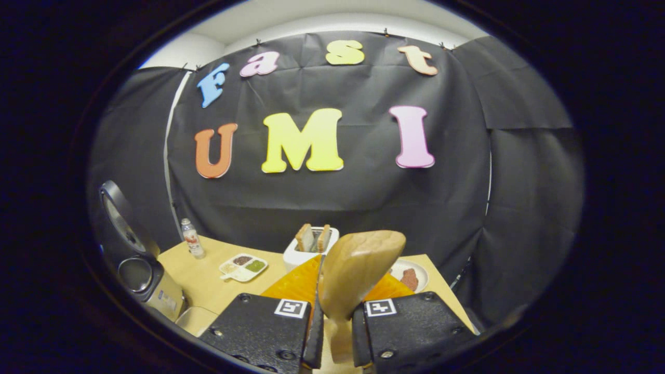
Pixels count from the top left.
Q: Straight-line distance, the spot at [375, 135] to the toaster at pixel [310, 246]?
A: That's roughly 21.1 in.
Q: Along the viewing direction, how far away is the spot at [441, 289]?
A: 12.8 in.
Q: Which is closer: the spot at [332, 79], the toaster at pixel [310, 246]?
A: The toaster at pixel [310, 246] is closest.
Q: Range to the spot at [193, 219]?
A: I'd say 28.0 in.
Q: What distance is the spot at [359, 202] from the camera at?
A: Its depth is about 26.3 in.
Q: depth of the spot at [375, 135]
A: It's roughly 25.4 in from the lens.
